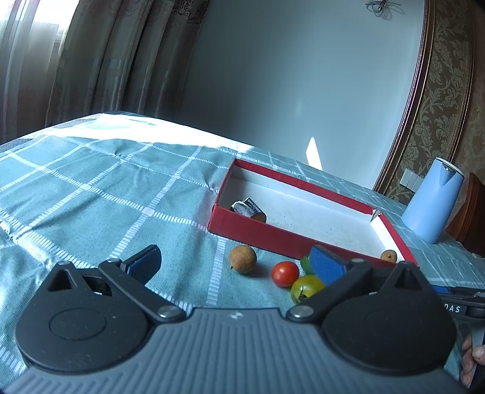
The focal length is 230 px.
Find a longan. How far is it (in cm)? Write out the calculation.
Location: (242, 259)
Edge pixels: (232, 249), (253, 269)
Size in the image = sqrt((253 - 232)^2 + (269 - 249)^2) = 29 px
Real size: about 2.6 cm
Depth = focal length * real size / size in the image = 230 * 2.6 / 29 = 20.6 cm
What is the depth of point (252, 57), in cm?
107.0
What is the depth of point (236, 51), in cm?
108.1
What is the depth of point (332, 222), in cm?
35.7
